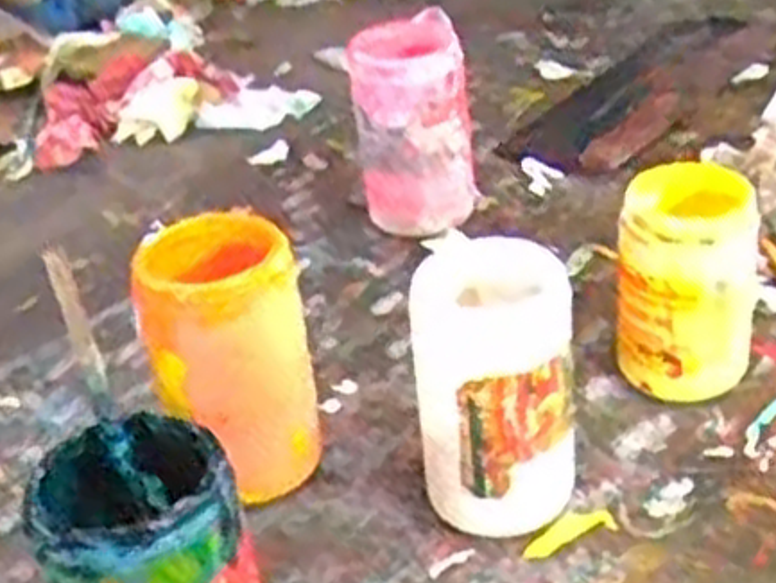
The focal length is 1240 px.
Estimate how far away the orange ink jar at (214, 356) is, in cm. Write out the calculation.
Edges: (206, 211), (248, 504)
Physical span ≈ 18.8 cm
Span in pixels = sqrt((248 - 206)^2 + (504 - 211)^2) = 296 px
Depth = focal length * physical span / span in pixels = 1240 * 18.8 / 296 = 78.8 cm
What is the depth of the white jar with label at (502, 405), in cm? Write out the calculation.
Edges: (488, 235), (496, 537)
Physical span ≈ 18.6 cm
Span in pixels = sqrt((496 - 488)^2 + (537 - 235)^2) = 302 px
Depth = focal length * physical span / span in pixels = 1240 * 18.6 / 302 = 76.4 cm
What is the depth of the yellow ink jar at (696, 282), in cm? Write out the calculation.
Edges: (687, 161), (687, 403)
Physical span ≈ 16.8 cm
Span in pixels = 403 - 161 = 242 px
Depth = focal length * physical span / span in pixels = 1240 * 16.8 / 242 = 86.1 cm
